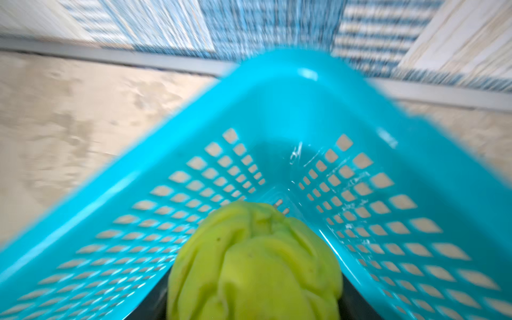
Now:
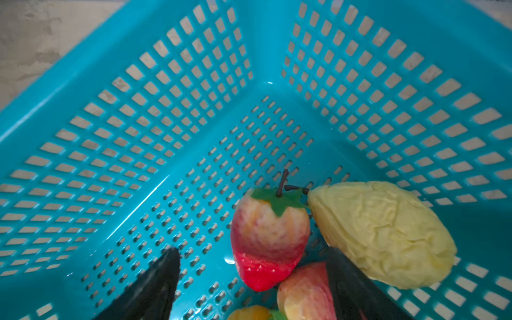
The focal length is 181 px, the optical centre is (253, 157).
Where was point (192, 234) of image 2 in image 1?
out of view
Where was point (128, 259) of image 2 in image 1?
out of view
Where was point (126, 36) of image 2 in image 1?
[93, 216]
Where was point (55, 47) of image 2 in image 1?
[71, 109]
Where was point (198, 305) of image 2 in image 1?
out of view
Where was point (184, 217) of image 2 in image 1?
out of view
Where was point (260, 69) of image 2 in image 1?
[274, 175]
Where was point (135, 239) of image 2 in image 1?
out of view
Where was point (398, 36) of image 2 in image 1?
[486, 274]
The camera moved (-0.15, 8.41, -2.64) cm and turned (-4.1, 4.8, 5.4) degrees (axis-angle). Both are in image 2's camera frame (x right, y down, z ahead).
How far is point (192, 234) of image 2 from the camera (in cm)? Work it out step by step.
Same point in image 1: out of view, so can't triangulate
Depth ≈ 17.5 cm
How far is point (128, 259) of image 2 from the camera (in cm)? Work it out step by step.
Same point in image 1: out of view, so can't triangulate
Depth ≈ 17.6 cm
